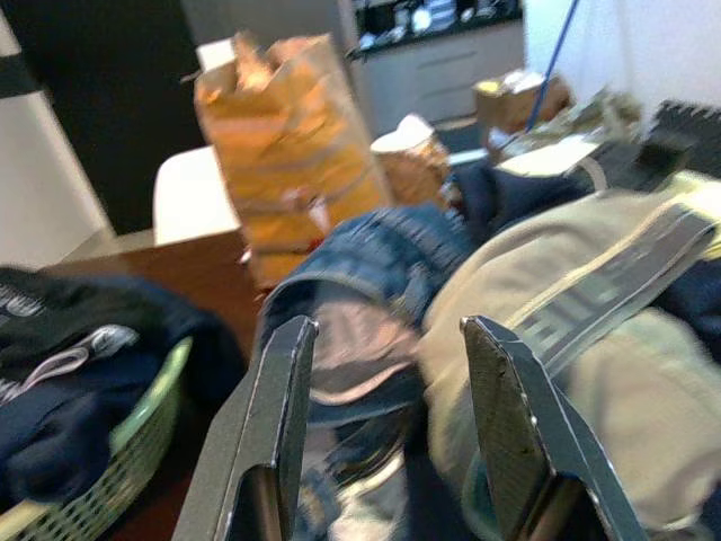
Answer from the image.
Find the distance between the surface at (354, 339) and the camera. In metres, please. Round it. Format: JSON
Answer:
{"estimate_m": 0.35}
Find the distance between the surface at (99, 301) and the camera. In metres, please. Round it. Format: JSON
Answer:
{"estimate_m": 0.35}
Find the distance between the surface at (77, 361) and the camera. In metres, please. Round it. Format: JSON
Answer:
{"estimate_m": 0.27}
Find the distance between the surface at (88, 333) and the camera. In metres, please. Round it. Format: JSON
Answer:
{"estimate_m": 0.29}
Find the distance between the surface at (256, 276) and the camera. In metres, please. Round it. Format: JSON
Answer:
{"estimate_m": 0.61}
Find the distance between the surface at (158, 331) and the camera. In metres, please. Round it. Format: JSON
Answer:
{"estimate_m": 0.34}
